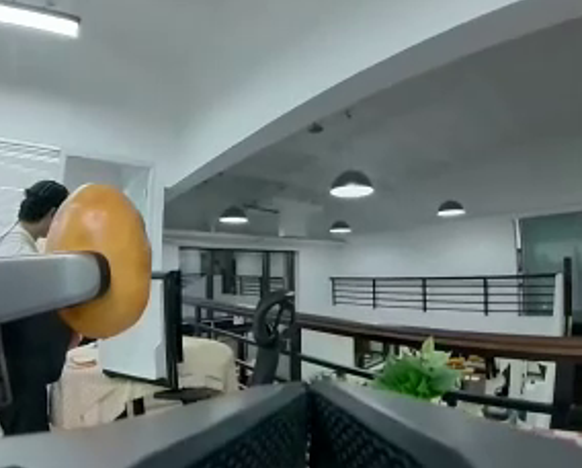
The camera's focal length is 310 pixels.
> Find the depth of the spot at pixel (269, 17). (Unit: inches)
It's about 80.9 inches away.
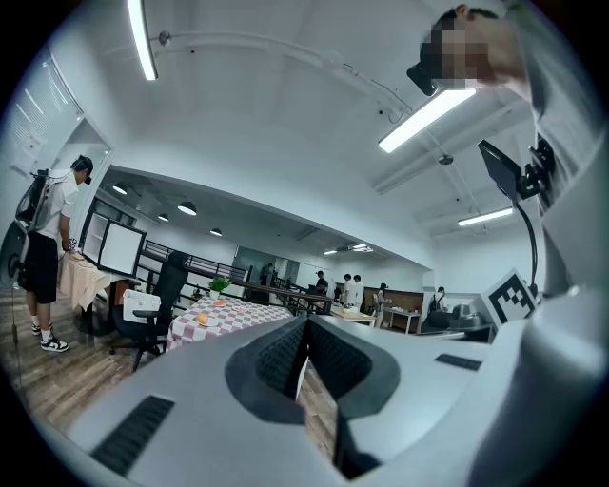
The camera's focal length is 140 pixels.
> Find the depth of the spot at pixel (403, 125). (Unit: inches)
It's about 41.8 inches away.
